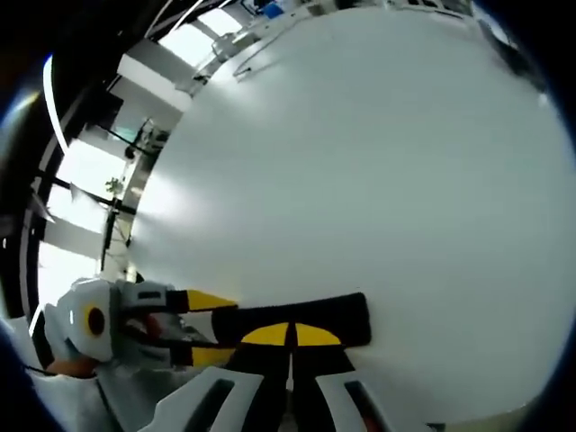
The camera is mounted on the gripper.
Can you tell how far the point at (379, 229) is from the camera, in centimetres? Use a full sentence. Seen from the camera, the point at (379, 229) lies at a depth of 13.0 cm.
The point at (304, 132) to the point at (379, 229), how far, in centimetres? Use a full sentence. A string stretched from the point at (304, 132) to the point at (379, 229) would measure 14.2 cm.
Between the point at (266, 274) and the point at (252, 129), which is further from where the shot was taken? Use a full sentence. Of the point at (252, 129) and the point at (266, 274), the one with the larger depth is the point at (252, 129).
